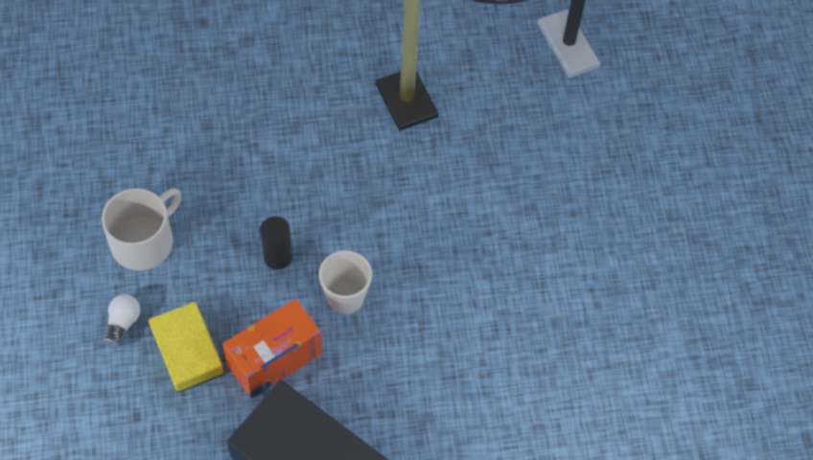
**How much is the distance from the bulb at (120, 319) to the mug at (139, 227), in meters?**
Approximately 0.17 meters.

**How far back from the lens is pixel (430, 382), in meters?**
Approximately 1.94 meters.

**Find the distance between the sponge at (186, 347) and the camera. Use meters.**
Approximately 1.92 meters.

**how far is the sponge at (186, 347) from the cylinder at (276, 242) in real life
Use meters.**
Approximately 0.19 meters.

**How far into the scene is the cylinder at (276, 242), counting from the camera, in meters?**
Approximately 1.94 meters.

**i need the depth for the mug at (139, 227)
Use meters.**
Approximately 2.04 meters.

